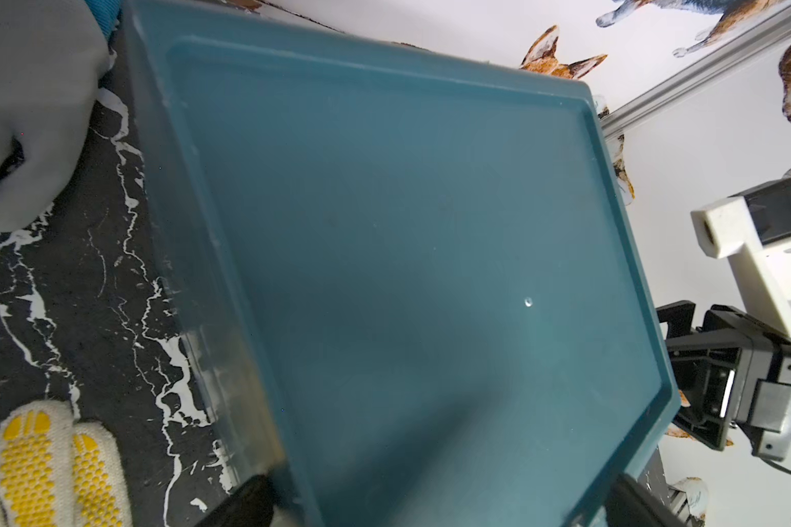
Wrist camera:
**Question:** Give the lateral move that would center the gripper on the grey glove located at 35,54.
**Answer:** left by 24.3 cm

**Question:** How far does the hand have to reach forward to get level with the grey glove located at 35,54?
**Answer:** around 18.2 cm

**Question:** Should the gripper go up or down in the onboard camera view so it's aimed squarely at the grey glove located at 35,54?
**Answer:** up

